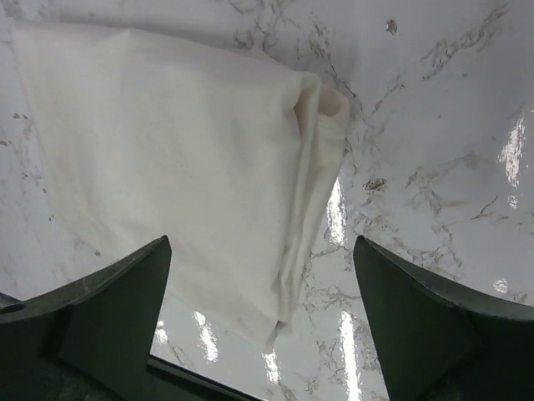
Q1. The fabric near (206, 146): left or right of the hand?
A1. left

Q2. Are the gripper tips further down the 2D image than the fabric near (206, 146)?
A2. yes

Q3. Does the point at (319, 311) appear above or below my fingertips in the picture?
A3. below

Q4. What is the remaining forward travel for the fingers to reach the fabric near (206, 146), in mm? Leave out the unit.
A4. 81

